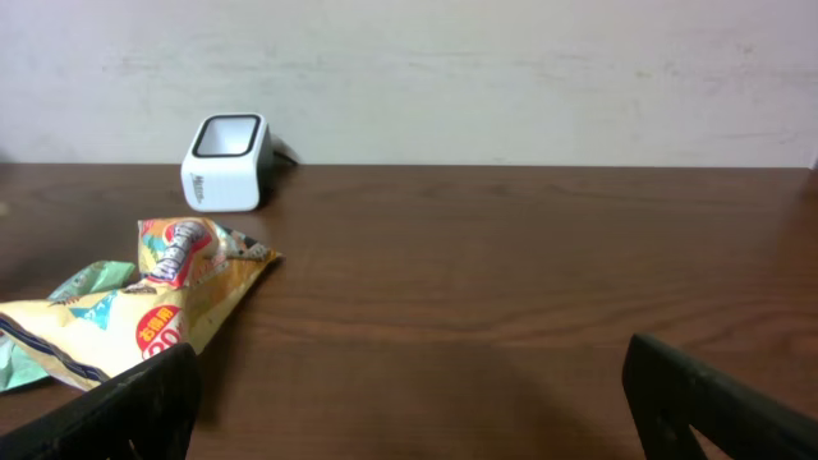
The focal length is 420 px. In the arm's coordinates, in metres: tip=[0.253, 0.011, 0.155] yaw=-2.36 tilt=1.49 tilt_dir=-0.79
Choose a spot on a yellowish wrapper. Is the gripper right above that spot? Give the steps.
Yellowish wrapper: pixel (92, 334)
Spot straight below the gripper: below the image
Gap right in the image ~ -0.175 m
Gap up in the image ~ 0.102 m
Image right, in the arm's axes = (cos(yaw), sin(yaw)) = (cos(-2.36), sin(-2.36)) = (-0.710, -0.704)
Image up, in the arm's axes = (-sin(yaw), cos(yaw)) = (0.704, -0.710)
Move = gap right * image right + gap up * image up = -0.175 * (-0.710, -0.704) + 0.102 * (0.704, -0.710) = (0.196, 0.051) m
New position = tip + move = (0.253, 0.011) + (0.196, 0.051) = (0.449, 0.062) m
Distance to move = sqrt(0.196**2 + 0.051**2) = 0.203 m
Lined up (within 0.02 m)? 0.203 >= 0.02, so no
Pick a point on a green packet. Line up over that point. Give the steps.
Green packet: pixel (104, 276)
Spot straight below the gripper: below the image
Gap right in the image ~ -0.264 m
Gap up in the image ~ 0.221 m
Image right, in the arm's axes = (cos(yaw), sin(yaw)) = (cos(-2.36), sin(-2.36)) = (-0.710, -0.704)
Image up, in the arm's axes = (-sin(yaw), cos(yaw)) = (0.704, -0.710)
Move = gap right * image right + gap up * image up = -0.264 * (-0.710, -0.704) + 0.221 * (0.704, -0.710) = (0.343, 0.029) m
New position = tip + move = (0.253, 0.011) + (0.343, 0.029) = (0.596, 0.040) m
Distance to move = sqrt(0.343**2 + 0.029**2) = 0.344 m
Lined up before moving (within 0.02 m)? 0.344 >= 0.02, so no
